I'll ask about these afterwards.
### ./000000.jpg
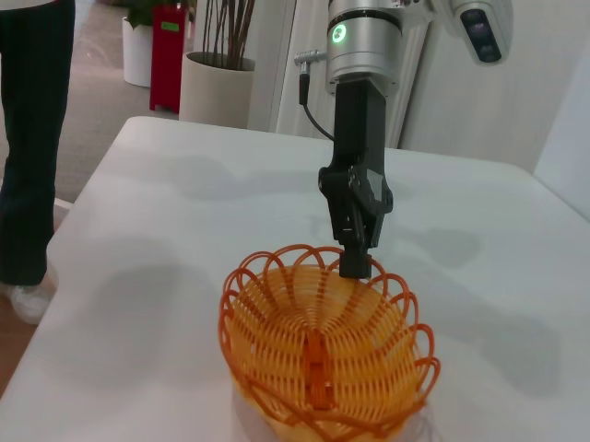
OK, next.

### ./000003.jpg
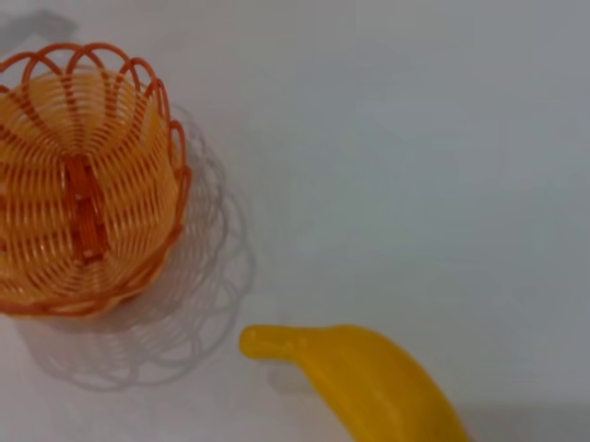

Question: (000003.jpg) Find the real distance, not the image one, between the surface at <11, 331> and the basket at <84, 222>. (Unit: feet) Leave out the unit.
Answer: 0.2

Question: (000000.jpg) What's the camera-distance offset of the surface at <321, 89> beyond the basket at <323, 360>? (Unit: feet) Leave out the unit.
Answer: 4.8

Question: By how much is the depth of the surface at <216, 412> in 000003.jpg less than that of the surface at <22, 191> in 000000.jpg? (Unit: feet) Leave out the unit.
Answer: 3.8

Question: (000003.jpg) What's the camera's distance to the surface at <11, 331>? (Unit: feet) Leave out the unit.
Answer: 0.9

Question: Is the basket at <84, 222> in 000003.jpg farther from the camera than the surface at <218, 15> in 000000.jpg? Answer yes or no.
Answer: No

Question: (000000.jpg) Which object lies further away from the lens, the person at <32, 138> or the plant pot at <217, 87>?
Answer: plant pot

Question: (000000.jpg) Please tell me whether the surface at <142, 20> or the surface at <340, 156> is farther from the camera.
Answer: surface at <142, 20>

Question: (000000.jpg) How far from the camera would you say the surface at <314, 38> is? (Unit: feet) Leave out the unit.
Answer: 5.8

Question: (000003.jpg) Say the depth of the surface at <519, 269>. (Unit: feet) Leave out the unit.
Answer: 0.9

